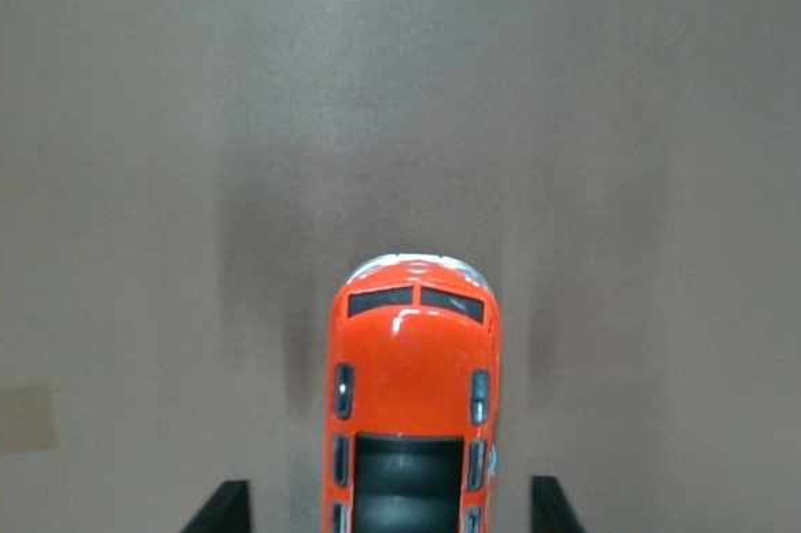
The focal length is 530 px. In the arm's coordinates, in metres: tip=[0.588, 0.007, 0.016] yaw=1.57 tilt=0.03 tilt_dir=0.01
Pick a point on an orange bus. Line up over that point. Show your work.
Orange bus: at (410, 426)
Where the gripper would land: (392, 494)
Offset right in the image: about 0.007 m
Offset up in the image: about 0.032 m
Image right, in the arm's axes = (cos(yaw), sin(yaw)) = (cos(1.57), sin(1.57)) = (0.001, 1.000)
Image up, in the arm's axes = (-sin(yaw), cos(yaw)) = (-1.000, 0.001)
Move = offset right * image right + offset up * image up = 0.007 * (0.001, 1.000) + 0.032 * (-1.000, 0.001) = (-0.032, 0.007) m
Goal = tip + move = (0.588, 0.007) + (-0.032, 0.007) = (0.556, 0.014) m
Length of the move = sqrt((-0.032)^2 + 0.007^2) = 0.033 m
Lined up before moving (within 0.02 m)? 0.033 >= 0.02, so no
